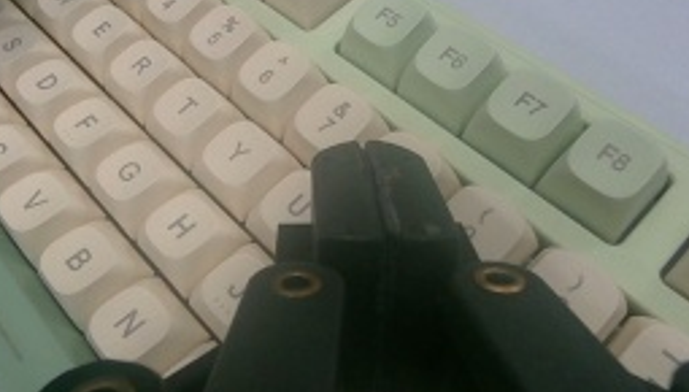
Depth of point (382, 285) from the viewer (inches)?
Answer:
3.0 inches.
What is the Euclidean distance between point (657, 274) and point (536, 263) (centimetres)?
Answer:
2.4 centimetres.
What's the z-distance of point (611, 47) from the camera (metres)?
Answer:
0.178 metres.
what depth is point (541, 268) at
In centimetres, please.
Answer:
10.3 centimetres.
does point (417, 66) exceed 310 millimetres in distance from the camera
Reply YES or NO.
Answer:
NO.
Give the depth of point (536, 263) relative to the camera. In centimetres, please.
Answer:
10.4 centimetres.
